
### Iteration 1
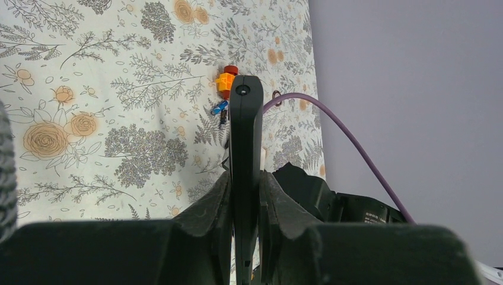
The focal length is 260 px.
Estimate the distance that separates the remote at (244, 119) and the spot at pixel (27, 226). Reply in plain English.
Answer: Straight-line distance, the remote at (244, 119) to the spot at pixel (27, 226): 68 mm.
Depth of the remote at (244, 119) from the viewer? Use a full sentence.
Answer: From where the picture was taken, the remote at (244, 119) is about 92 mm away.
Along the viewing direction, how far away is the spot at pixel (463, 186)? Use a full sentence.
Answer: From the look of it, the spot at pixel (463, 186) is 657 mm from the camera.
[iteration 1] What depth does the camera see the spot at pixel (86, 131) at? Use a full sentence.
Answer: The spot at pixel (86, 131) is at a depth of 312 mm.
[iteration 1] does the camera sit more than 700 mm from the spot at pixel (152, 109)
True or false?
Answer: false

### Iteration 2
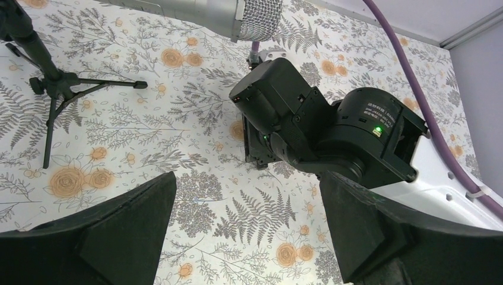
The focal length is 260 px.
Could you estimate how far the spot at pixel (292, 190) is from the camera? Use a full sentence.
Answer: The distance between the lens and the spot at pixel (292, 190) is 489 mm.
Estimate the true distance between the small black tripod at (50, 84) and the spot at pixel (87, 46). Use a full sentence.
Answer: Measured point to point, the small black tripod at (50, 84) and the spot at pixel (87, 46) are 129 mm apart.
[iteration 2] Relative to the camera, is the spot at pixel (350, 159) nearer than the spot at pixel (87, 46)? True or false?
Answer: true
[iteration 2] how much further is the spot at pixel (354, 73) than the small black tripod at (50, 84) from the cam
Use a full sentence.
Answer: With the small black tripod at (50, 84) set to zero depth, the spot at pixel (354, 73) sits at 316 mm.
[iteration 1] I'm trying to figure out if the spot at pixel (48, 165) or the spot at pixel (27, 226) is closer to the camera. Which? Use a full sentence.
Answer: Comparing how far the spot at pixel (48, 165) and the spot at pixel (27, 226) are from the camera, the nearer is the spot at pixel (27, 226).
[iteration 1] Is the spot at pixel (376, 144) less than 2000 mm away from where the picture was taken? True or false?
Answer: true
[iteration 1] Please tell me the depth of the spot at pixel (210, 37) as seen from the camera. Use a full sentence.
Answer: The distance between the lens and the spot at pixel (210, 37) is 474 mm.
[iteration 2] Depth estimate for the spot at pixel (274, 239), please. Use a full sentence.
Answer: The spot at pixel (274, 239) sits 451 mm from the camera.
